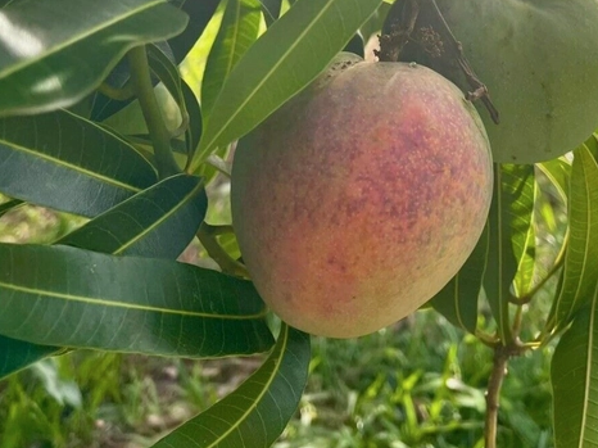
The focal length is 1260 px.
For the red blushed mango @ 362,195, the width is 87 millimeters.
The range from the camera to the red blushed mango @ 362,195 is 438 millimeters.
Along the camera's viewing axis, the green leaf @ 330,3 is 403 millimeters out.
